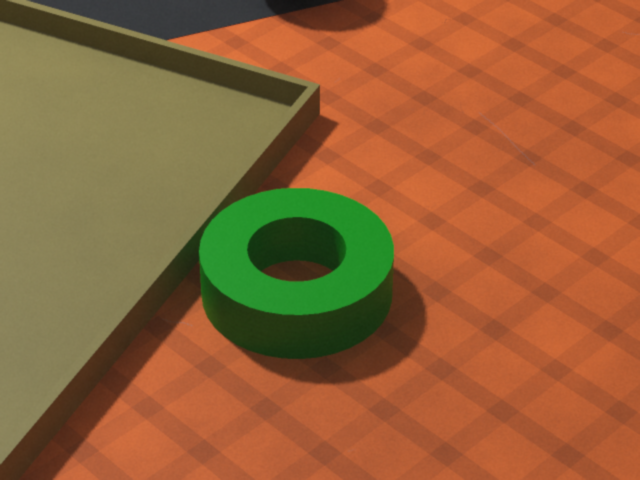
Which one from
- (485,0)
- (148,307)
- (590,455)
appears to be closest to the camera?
(590,455)

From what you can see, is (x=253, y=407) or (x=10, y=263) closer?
(x=253, y=407)

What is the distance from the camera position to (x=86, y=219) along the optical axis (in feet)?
1.980

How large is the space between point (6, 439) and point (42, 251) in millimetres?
86

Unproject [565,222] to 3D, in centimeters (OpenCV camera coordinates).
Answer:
(8.5, -0.6, 60.9)

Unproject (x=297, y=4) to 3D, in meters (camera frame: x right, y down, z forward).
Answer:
(-0.009, -0.095, 0.712)

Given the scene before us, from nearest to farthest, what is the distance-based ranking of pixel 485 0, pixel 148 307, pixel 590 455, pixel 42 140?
1. pixel 590 455
2. pixel 148 307
3. pixel 42 140
4. pixel 485 0

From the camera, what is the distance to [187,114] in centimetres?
65.0

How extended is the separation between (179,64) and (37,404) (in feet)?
0.587

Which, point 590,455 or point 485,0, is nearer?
point 590,455

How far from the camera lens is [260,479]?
0.518 meters

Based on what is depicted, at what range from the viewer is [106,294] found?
574mm

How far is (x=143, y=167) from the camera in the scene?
626 millimetres

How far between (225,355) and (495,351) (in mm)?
86

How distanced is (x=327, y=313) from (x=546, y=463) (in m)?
0.081

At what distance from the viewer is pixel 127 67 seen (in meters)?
0.673

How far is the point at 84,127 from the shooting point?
0.643 meters

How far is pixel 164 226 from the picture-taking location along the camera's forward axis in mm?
601

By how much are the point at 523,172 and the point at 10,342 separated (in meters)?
0.194

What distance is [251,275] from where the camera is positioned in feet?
1.831

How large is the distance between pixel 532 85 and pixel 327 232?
0.132 m

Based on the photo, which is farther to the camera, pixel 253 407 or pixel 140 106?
pixel 140 106

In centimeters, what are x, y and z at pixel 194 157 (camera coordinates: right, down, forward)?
(-4.5, -2.9, 63.0)
